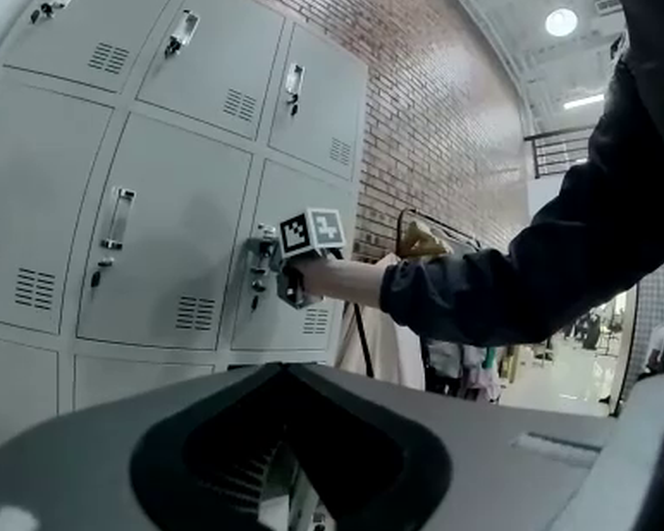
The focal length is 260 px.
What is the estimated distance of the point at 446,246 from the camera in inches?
45.20

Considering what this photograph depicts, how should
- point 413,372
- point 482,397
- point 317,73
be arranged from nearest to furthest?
point 317,73 < point 413,372 < point 482,397

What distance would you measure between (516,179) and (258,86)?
4.506 m

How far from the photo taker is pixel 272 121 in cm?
53.2

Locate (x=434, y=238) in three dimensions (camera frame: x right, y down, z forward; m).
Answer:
(0.473, -0.121, 1.182)

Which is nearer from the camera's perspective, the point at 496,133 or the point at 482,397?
the point at 482,397

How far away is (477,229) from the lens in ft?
8.090

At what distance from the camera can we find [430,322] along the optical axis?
359 mm

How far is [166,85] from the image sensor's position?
1.207 ft

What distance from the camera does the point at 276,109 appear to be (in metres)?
0.535

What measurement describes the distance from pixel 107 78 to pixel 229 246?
413 millimetres

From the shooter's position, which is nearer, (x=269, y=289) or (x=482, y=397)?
(x=269, y=289)

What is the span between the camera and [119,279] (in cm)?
35.6

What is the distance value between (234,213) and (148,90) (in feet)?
0.998

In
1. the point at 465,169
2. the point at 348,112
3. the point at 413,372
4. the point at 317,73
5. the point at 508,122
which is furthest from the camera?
the point at 508,122

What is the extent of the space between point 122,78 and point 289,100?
380 mm

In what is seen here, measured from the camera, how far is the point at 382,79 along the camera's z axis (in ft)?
4.755

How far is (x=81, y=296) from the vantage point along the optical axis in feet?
1.031

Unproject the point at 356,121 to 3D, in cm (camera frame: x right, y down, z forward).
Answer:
(8.5, -42.6, 71.0)

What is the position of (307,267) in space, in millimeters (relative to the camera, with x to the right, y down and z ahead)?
(-41, 3, 428)

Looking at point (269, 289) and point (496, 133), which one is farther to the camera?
point (496, 133)

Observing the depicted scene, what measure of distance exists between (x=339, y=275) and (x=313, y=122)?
17.13 inches

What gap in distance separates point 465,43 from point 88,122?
4.051m
